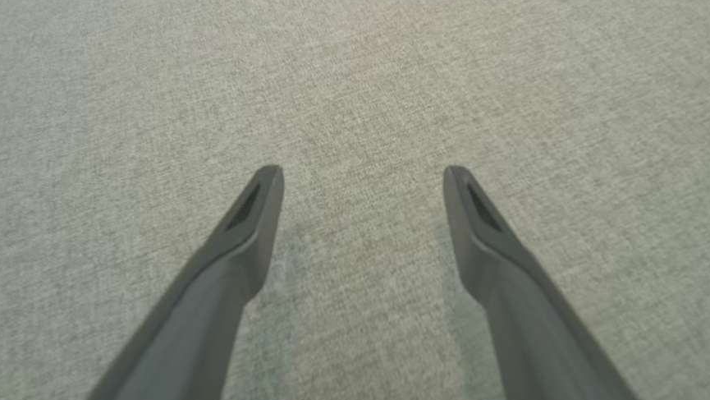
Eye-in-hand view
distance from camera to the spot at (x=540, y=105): 0.138 metres
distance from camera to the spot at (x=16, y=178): 0.137 metres
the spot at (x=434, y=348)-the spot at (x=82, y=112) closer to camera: the spot at (x=434, y=348)
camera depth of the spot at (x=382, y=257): 0.116 metres
